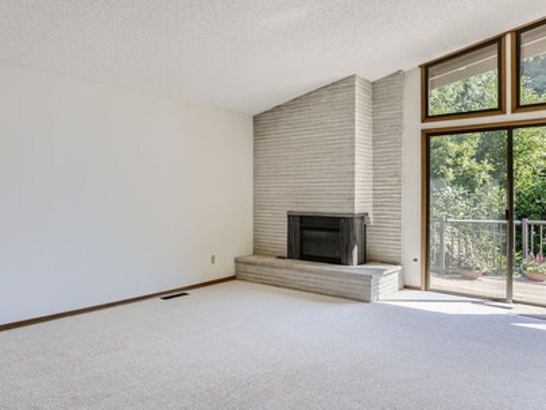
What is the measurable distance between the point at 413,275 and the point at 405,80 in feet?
8.36

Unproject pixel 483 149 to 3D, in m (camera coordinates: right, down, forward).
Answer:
(2.45, -0.66, 5.36)

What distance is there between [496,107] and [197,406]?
468 cm

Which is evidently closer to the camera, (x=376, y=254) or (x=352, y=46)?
(x=352, y=46)

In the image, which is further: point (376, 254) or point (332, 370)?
point (376, 254)

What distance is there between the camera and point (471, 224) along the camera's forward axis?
546 centimetres

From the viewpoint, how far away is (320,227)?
595cm

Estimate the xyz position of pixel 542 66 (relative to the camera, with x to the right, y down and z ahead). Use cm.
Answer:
(290, -150, 500)

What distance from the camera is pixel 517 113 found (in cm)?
511

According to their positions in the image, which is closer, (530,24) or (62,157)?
(62,157)

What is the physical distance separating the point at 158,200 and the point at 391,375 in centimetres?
333

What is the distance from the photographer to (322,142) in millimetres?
5971

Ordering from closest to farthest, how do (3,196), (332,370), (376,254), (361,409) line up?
(361,409)
(332,370)
(3,196)
(376,254)

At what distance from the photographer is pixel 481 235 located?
5394mm

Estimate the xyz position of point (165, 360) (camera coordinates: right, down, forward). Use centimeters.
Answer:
(-80, 115, 313)

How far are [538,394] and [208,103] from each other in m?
4.63

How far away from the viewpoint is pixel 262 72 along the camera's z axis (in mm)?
5089

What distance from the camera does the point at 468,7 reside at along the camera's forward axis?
4.34 m

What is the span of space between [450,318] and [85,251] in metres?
3.80

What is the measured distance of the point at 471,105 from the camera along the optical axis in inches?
214

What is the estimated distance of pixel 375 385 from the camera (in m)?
2.86

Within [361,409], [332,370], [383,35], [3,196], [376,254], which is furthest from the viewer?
[376,254]

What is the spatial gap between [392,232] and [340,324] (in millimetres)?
2077
